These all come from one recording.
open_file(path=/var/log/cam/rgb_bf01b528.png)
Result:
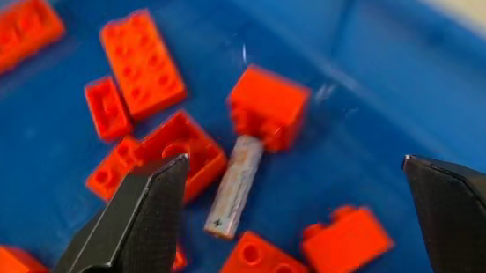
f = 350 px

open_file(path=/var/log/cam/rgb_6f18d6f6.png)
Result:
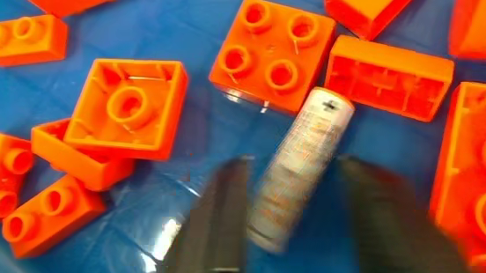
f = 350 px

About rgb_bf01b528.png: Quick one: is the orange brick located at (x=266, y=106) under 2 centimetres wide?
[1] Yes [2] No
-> 2
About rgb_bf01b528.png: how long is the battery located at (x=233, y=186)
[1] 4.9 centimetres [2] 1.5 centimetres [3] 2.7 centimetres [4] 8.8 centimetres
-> 1
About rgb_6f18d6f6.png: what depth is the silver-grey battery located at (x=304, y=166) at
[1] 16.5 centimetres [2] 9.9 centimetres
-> 2
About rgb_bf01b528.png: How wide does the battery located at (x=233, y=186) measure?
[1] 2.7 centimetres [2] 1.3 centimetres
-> 2
